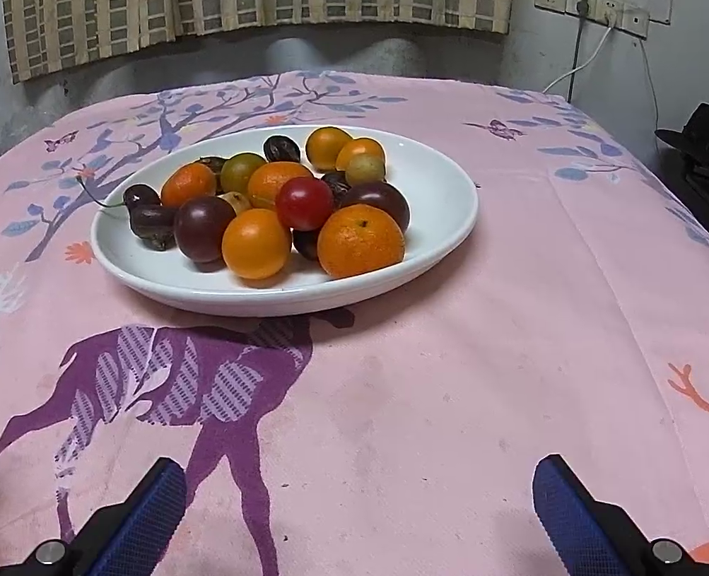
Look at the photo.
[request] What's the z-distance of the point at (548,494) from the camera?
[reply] Looks like 3.8 in.
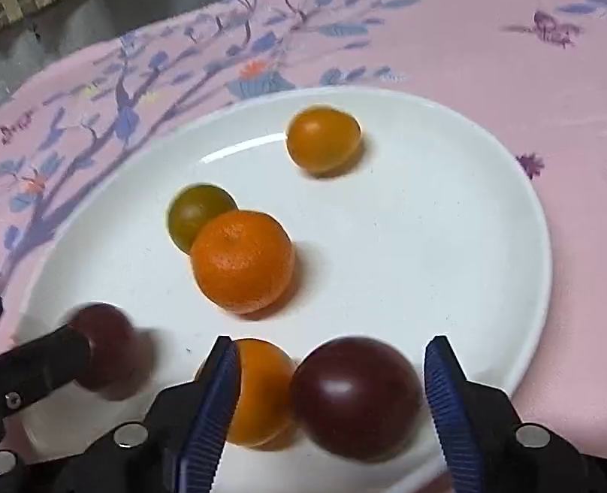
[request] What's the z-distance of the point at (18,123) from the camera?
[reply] Looks like 20.2 in.
